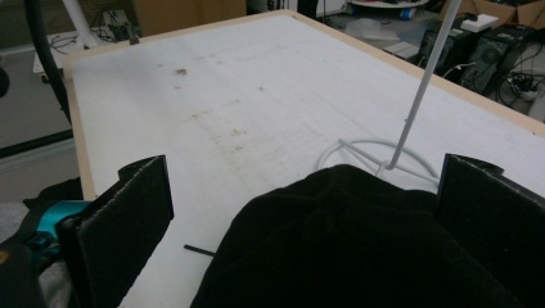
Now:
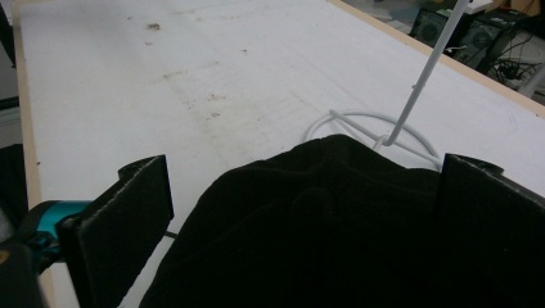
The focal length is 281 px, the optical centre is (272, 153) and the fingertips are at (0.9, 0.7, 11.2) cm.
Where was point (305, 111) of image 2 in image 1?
[316, 140]
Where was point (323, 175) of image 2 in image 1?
[328, 199]
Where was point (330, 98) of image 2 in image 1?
[339, 127]
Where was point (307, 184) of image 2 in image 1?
[317, 207]
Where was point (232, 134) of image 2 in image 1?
[253, 164]
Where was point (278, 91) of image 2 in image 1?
[292, 124]
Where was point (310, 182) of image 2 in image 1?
[318, 205]
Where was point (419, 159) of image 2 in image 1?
[419, 180]
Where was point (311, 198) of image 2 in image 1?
[320, 218]
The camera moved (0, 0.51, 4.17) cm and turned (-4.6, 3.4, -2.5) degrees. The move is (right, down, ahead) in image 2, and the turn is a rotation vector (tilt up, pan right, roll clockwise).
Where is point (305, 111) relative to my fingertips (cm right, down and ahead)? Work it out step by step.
In image 1: (316, 140)
Lens distortion: small
Corrected for the turn = (316, 140) rotated by (4.6, -3.4, 2.5) degrees = (300, 119)
Shift in y = 119 - 111 = 8 px, too small to triangulate
Depth by eye ≈ 30.8 cm
Right of the camera = (x - centre x) * depth / focal length = (305 - 272) * 30.8 / 281 = 3.6 cm
Down from the camera = (y - centre y) * depth / focal length = (111 - 153) * 30.8 / 281 = -4.6 cm
From the fingertips = (right, down, depth) - fingertips = (3.6, -4.6, 30.8) - (0.9, 0.7, 11.2) = (2.7, -5.3, 19.6) cm
Between the fingers? no
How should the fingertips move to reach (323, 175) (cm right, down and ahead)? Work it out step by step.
In image 1: (328, 199)
Lens distortion: small
Corrected for the turn = (328, 199) rotated by (4.6, -3.4, 2.5) degrees = (309, 178)
Shift in x = 309 - 323 = -14 px
Pixels from centre = 309 - 272 = 37 px
Depth = (focal length * move right - pixels from centre * move ahead) / shift = (281 * 0 - 37 * 4.17) / (-14) = (0 - 154.29) / (-14) = -154.29 / (-14) = 11.0 cm
Right of the camera = (x - centre x) * depth / focal length = (323 - 272) * 11.0 / 281 = 2.0 cm
Down from the camera = (y - centre y) * depth / focal length = (175 - 153) * 11.0 / 281 = 0.9 cm
From the fingertips = (right, down, depth) - fingertips = (2.0, 0.9, 11.0) - (0.9, 0.7, 11.2) = (1.1, 0.2, -0.2) cm
Between the fingers? yes
